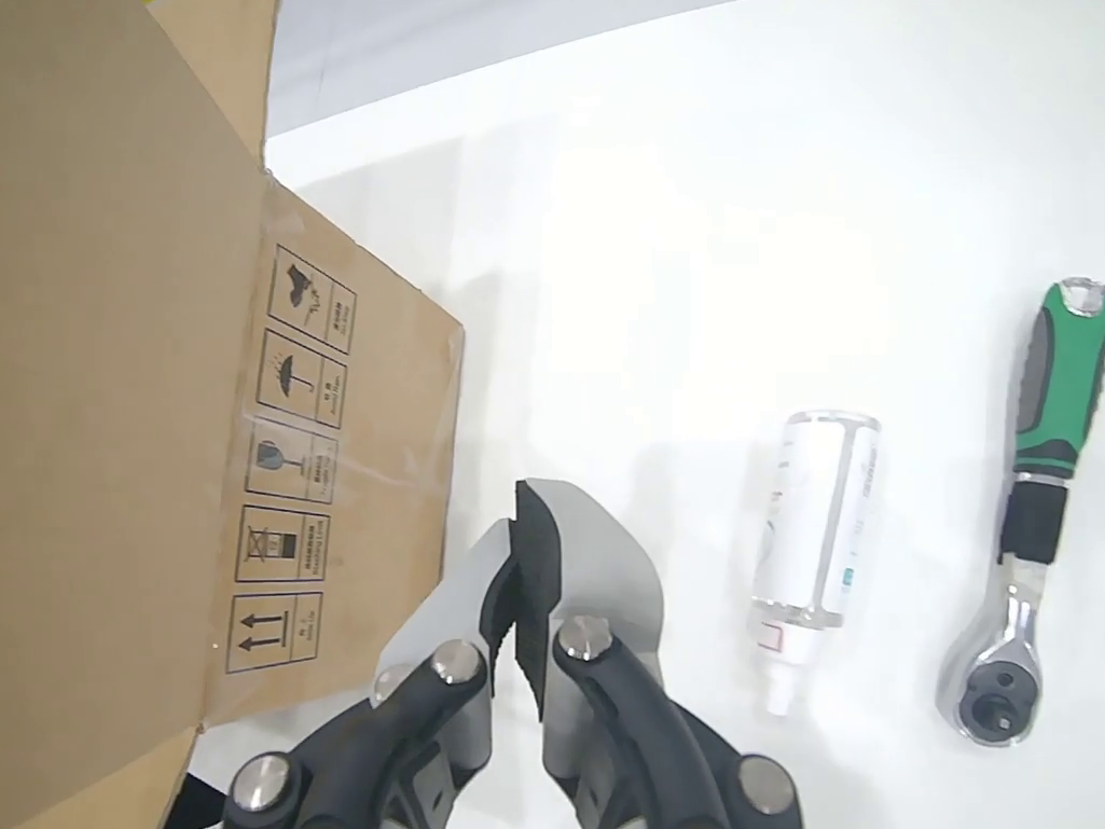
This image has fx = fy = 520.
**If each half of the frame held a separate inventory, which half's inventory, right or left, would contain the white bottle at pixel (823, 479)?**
Right

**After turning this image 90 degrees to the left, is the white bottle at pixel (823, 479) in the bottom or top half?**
Top

